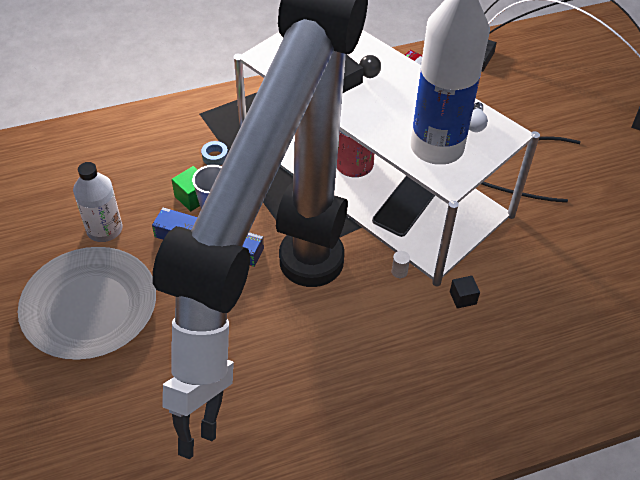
Question: For my lab report, what is the width of the bottle near <97, 204>? [feet]
Answer: 0.2

Question: The phone — depth? [feet]
Answer: 5.0

Question: Give an estimate of the distance between the cylinder near <400, 264> and the bottle near <97, 204>. [feet]
Answer: 1.7

Question: More than 0.07 feet wide: is that true of the cube near <464, 291>?
Answer: Yes.

Question: Could you estimate how far the cube near <464, 291> is from the camera? [feet]
Answer: 4.5

Question: distance from camera to the bottle near <97, 204>? [feet]
Answer: 4.6

